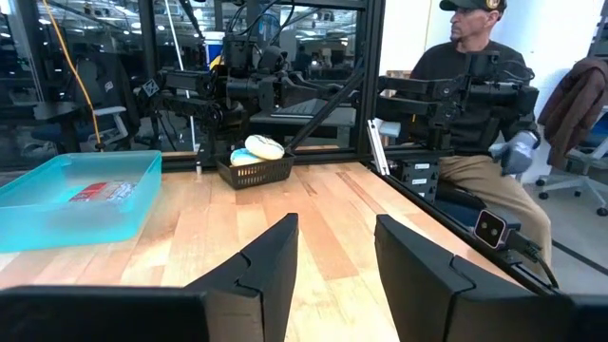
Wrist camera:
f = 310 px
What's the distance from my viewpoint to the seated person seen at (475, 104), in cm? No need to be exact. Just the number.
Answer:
83
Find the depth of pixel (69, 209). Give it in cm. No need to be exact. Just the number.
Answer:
40
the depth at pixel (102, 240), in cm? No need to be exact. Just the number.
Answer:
43
